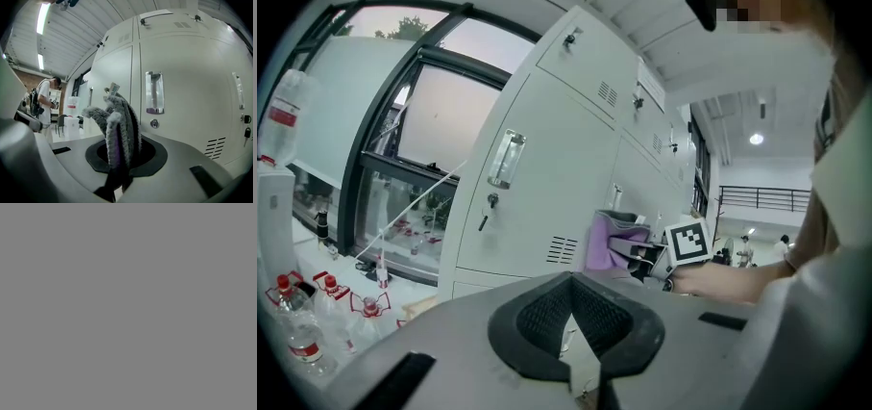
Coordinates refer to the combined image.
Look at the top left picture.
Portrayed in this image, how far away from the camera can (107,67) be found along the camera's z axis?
0.246 m

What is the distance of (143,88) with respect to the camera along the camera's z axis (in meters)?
0.154

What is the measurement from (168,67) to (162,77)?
0.101ft

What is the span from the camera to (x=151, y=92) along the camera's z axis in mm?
141

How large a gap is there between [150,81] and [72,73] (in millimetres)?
3710

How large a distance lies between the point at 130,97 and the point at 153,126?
9.1 centimetres

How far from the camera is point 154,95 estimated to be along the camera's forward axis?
5.42 inches

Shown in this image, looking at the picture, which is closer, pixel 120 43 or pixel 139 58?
pixel 139 58

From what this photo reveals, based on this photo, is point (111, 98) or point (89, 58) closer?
point (111, 98)

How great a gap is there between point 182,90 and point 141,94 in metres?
0.096

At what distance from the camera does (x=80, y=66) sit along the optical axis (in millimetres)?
1876

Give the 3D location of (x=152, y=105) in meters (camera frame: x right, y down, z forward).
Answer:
(0.061, 0.009, 0.136)

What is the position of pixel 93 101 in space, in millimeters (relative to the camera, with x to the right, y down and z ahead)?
(-146, -2, 259)

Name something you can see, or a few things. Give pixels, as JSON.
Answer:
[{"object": "cloth", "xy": [116, 119]}]

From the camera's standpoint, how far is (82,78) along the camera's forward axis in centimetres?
235.9

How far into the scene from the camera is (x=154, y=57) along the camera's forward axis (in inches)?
5.78

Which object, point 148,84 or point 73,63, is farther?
point 73,63

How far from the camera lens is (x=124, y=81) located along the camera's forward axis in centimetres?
18.7
